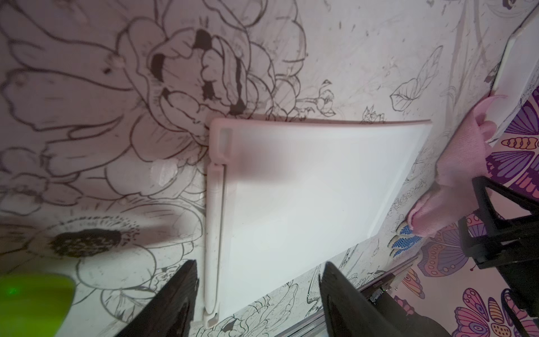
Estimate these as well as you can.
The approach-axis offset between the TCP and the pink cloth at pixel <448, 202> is 0.182 meters.
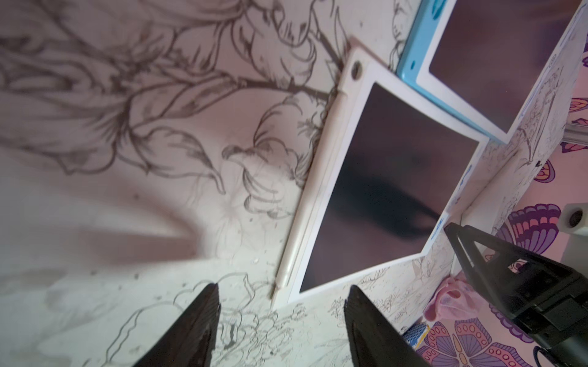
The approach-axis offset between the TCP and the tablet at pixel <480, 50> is 0.115 meters.
